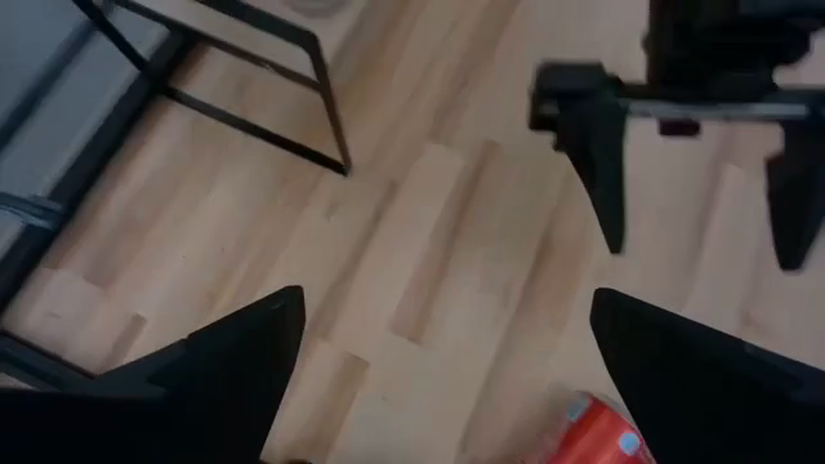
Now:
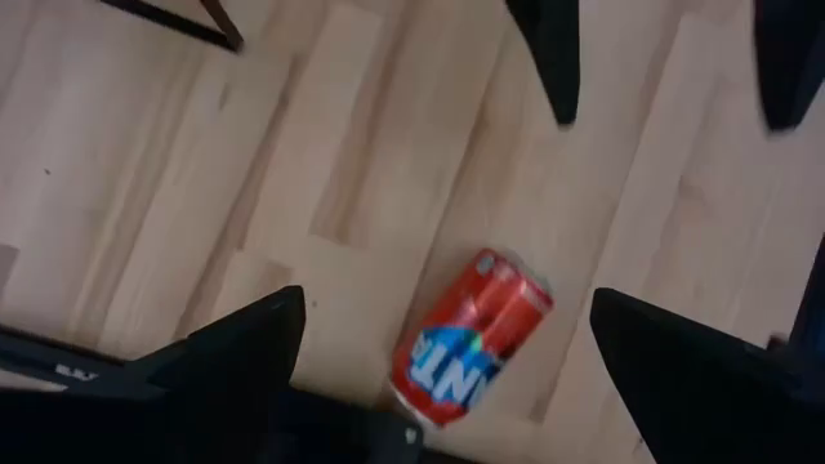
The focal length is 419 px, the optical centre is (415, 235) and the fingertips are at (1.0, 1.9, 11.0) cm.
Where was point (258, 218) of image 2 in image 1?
[344, 313]
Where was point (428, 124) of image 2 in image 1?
[497, 247]
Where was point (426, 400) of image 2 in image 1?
out of view
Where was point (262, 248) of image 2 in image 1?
[344, 340]
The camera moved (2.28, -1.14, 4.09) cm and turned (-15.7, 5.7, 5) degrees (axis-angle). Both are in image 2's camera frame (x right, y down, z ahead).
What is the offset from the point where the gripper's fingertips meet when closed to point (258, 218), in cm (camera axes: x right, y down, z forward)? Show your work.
Same point in image 1: (344, 313)
Lens distortion: small
Corrected for the turn = (344, 313) rotated by (15.7, -5.7, -5) degrees = (304, 205)
Disparity in x = 304 - 258 = 46 px
Pixels from centre = 304 - 415 = -111 px
Depth = (focal length · move right - pixels from centre · move ahead) / disparity = (419 · 2.28 - (-111) · 4.09) / 46 = (955.32 - (-453.99)) / 46 = 1409.31 / 46 = 30.6 cm
Right of the camera = (x - centre x) · depth / focal length = (258 - 415) · 30.6 / 419 = -11.5 cm
Down from the camera = (y - centre y) · depth / focal length = (218 - 235) · 30.6 / 419 = -1.2 cm
From the fingertips = (right, down, depth) - fingertips = (-11.5, -1.2, 30.6) - (1.0, 1.9, 11.0) = (-12.5, -3.1, 19.6) cm
Between the fingers? no
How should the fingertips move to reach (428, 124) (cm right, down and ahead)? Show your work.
Same point in image 1: (497, 247)
Lens distortion: small
Corrected for the turn = (497, 247) rotated by (15.7, -5.7, -5) degrees = (452, 125)
Disparity in x = 452 - 428 = 24 px
Pixels from centre = 452 - 415 = 37 px
Depth = (focal length · move right - pixels from centre · move ahead) / disparity = (419 · 2.28 - 37 · 4.09) / 24 = (955.32 - 151.33) / 24 = 803.99 / 24 = 33.5 cm
Right of the camera = (x - centre x) · depth / focal length = (428 - 415) · 33.5 / 419 = 1.0 cm
Down from the camera = (y - centre y) · depth / focal length = (124 - 235) · 33.5 / 419 = -8.9 cm
From the fingertips = (right, down, depth) - fingertips = (1.0, -8.9, 33.5) - (1.0, 1.9, 11.0) = (0.0, -10.8, 22.5) cm
Between the fingers? no
